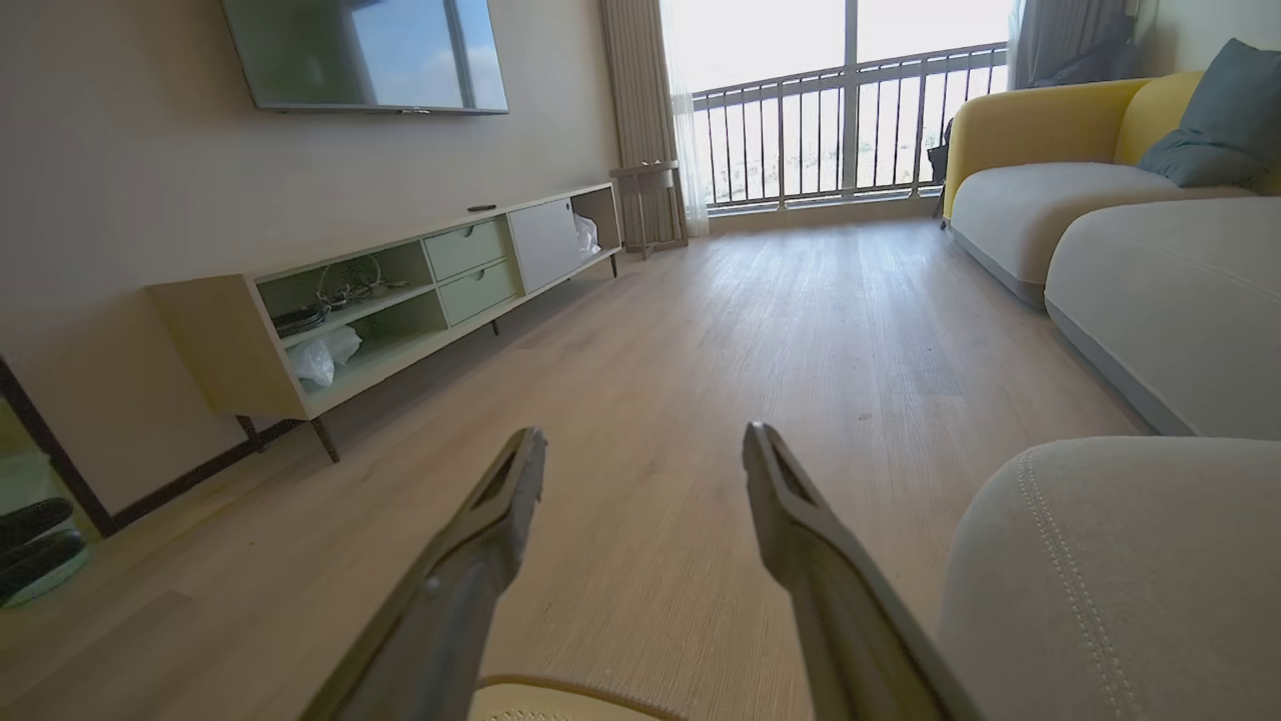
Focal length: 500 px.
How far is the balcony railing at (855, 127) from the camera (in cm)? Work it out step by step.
Actual span ≈ 78.0 cm
Endpoints: (846, 66), (866, 195)
Span in the image = √((866 - 846)² + (195 - 66)²) = 131 px
Distance from the camera = focal length × actual span / span in the image = 500 × 78.0 / 131 = 297.7 cm
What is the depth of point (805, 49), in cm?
296.4
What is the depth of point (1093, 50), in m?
2.292
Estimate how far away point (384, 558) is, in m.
0.928
